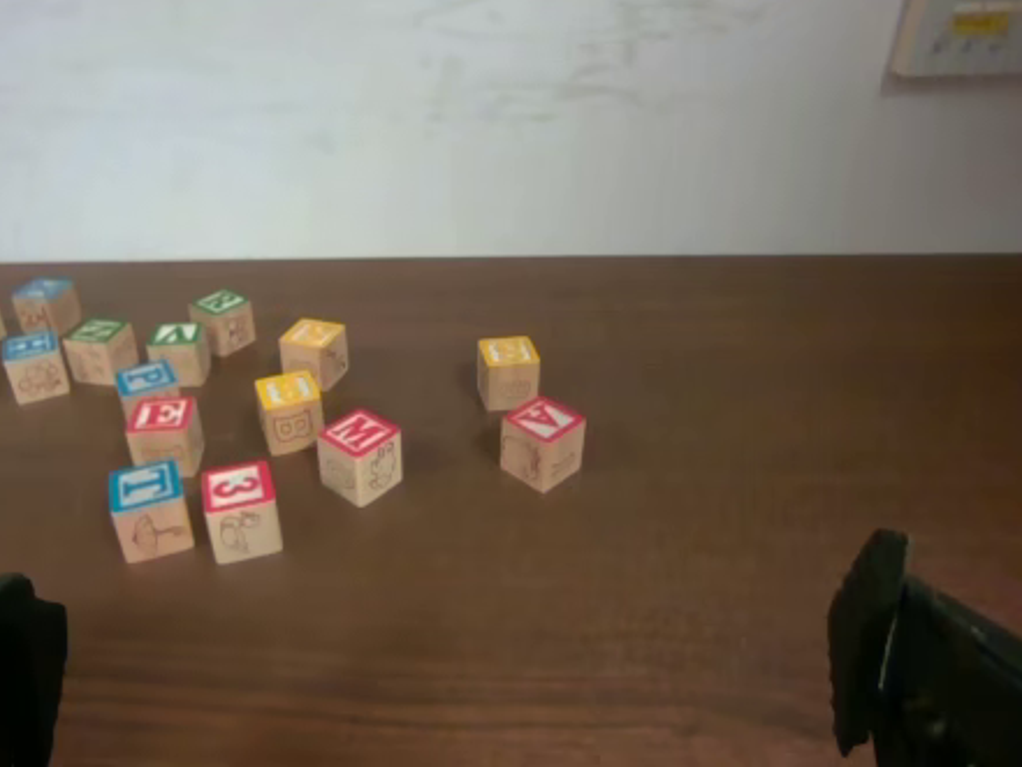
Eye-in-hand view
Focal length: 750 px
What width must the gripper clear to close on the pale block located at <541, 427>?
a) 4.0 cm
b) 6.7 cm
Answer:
a
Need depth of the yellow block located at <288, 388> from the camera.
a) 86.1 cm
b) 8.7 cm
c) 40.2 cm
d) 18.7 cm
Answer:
c
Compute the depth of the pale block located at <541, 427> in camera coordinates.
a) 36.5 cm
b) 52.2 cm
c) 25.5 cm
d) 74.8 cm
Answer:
a
